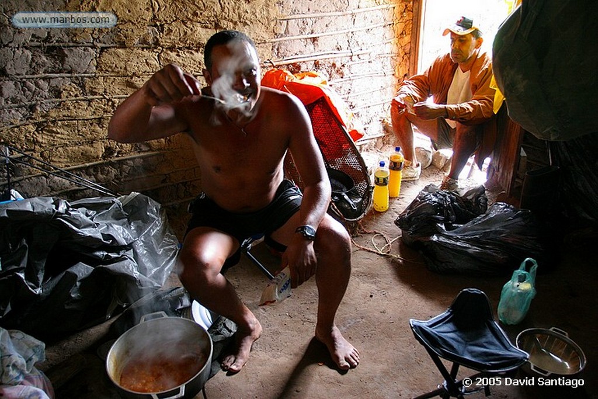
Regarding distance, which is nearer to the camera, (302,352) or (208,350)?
(208,350)

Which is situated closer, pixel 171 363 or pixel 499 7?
pixel 171 363

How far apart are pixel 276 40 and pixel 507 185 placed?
2.37m

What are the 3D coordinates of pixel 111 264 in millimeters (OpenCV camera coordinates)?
(-1101, 385, 2508)

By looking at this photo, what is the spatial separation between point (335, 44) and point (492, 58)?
2823mm

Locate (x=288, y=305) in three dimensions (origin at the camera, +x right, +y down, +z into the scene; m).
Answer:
(-0.07, 0.68, 2.76)

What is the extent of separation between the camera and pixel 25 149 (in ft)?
9.60

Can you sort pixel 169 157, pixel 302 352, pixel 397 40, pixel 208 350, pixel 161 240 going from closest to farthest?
pixel 208 350 < pixel 302 352 < pixel 161 240 < pixel 169 157 < pixel 397 40

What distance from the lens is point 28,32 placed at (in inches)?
108

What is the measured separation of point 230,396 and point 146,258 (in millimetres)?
1065

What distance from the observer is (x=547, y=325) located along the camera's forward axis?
250 cm

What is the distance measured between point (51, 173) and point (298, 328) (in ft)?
6.50

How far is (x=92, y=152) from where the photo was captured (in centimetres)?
317

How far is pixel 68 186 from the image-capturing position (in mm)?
3133

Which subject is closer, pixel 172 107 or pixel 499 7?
pixel 172 107

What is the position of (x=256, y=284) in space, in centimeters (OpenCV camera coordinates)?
(-30, 59, 297)

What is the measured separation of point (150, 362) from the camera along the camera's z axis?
2031 mm

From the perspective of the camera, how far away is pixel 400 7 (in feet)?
14.7

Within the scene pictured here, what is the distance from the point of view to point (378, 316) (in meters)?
2.63

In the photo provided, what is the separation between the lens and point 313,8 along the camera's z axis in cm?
389

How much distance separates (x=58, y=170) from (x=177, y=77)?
5.88 feet

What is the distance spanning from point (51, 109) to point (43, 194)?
61 cm

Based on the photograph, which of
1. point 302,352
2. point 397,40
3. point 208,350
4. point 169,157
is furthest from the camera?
point 397,40
